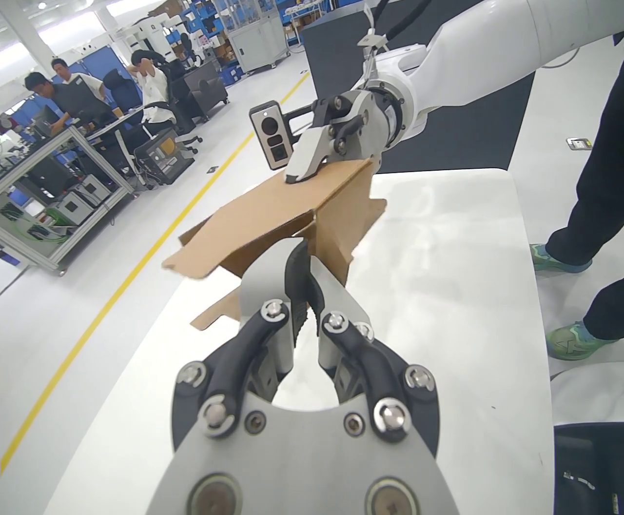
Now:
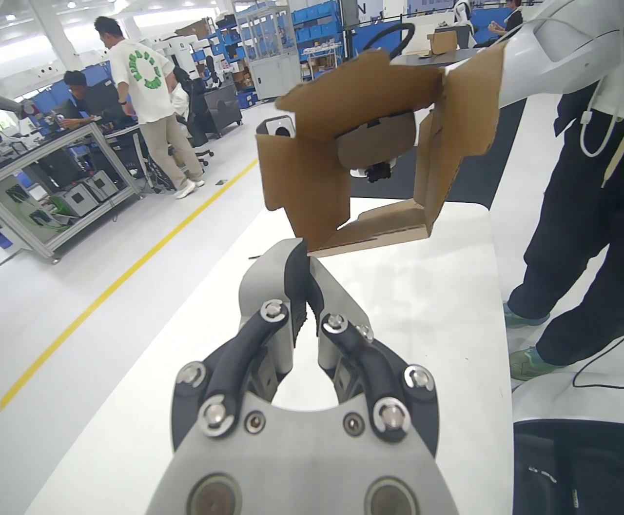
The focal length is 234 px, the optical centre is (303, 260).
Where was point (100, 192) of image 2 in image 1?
[93, 197]
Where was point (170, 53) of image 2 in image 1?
[142, 38]
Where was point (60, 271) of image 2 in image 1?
[68, 282]
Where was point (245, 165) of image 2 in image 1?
[236, 147]
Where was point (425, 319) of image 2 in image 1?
[435, 342]
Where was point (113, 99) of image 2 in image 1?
[89, 98]
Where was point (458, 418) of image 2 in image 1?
[480, 492]
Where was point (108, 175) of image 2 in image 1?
[98, 179]
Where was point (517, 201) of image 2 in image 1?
[538, 152]
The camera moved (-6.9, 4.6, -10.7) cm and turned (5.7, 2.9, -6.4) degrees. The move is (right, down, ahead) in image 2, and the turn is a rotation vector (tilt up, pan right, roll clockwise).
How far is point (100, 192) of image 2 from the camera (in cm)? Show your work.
In image 1: (93, 197)
Lens distortion: too large to triangulate
Depth by eye ≈ 236.5 cm
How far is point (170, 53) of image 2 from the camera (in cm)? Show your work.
In image 1: (142, 38)
Lens distortion: too large to triangulate
Depth by eye ≈ 328.2 cm
